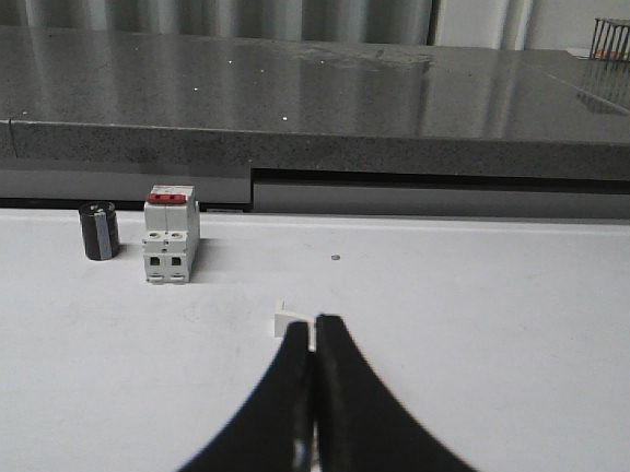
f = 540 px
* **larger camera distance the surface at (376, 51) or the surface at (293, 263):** surface at (376, 51)
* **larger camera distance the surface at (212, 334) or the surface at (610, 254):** surface at (610, 254)
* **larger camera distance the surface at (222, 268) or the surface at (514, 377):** surface at (222, 268)
